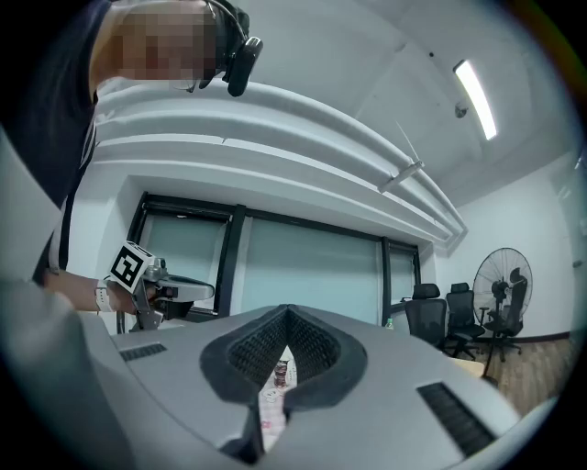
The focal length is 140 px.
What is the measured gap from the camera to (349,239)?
1.45m

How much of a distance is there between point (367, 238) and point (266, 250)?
113.0 cm

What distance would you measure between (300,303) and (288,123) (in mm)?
1301

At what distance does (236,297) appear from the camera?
98.3cm

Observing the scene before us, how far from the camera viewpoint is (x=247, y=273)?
42.00 inches

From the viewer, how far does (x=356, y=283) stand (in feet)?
4.39

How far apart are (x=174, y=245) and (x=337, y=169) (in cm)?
137.7

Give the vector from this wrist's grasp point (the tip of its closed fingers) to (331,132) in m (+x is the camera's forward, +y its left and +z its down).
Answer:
(0.538, -0.227, -0.628)

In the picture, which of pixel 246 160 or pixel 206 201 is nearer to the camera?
pixel 246 160

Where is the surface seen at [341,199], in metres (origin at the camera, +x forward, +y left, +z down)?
(1.106, -0.420, -0.312)

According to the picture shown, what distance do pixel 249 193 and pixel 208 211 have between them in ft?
1.27

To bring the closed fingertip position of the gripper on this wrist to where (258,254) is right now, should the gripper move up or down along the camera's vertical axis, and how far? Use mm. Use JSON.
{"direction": "down", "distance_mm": 97}

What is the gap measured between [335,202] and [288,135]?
0.61 meters

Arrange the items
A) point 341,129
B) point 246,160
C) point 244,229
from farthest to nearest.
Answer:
point 244,229, point 246,160, point 341,129

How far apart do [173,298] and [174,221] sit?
1115 mm

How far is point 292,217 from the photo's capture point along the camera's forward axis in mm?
1213

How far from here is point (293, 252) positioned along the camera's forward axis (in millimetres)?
1226

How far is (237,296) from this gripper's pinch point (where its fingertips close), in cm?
105.8

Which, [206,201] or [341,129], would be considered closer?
[341,129]

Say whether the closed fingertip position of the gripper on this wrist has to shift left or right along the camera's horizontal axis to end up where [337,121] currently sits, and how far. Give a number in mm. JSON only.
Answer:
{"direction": "right", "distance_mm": 236}

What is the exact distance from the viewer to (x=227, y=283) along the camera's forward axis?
0.91 meters

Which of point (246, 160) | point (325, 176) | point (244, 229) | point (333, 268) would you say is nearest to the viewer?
point (246, 160)

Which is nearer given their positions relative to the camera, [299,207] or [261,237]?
[299,207]

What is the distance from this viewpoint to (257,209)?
3.700ft

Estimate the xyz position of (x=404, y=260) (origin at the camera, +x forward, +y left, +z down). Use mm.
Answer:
(1674, -1630, 341)

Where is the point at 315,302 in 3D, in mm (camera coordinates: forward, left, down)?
(1164, -210, 589)

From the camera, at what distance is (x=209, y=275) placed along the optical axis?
0.96 metres
